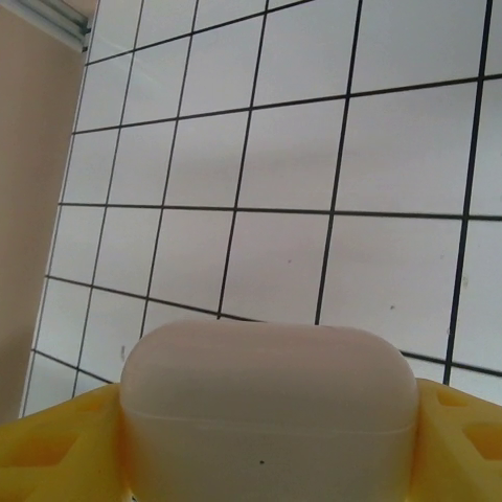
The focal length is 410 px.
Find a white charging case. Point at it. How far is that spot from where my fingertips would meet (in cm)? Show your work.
Where the fingertips would meet: at (267, 407), depth ≈ 9.3 cm
White charging case: at (245, 412), depth ≈ 7.3 cm
Forward = object depth - fingertip depth = 7.3 - 9.3 = -2.0 cm
Right of the fingertips ≈ -0.4 cm
Down from the fingertips ≈ -0.7 cm
Straight-line distance = sqrt(forward^2 + right^2 + down^2) = sqrt((-2.0)^2 + (-0.4)^2 + (-0.7)^2) = 2.2 cm
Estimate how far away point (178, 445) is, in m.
0.074
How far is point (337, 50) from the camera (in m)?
0.357
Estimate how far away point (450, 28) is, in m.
0.306
